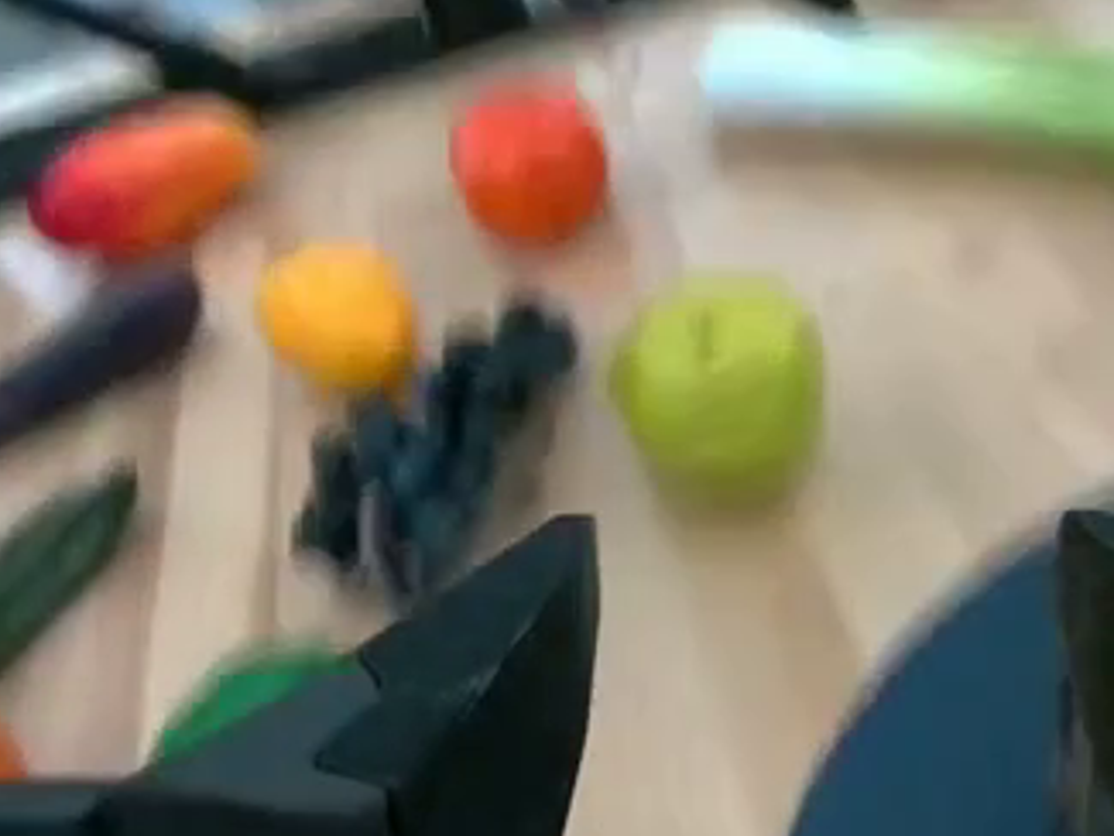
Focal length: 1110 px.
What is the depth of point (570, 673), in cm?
9.2
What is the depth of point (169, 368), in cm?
50.7
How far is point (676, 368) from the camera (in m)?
0.359
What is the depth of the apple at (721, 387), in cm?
36.6
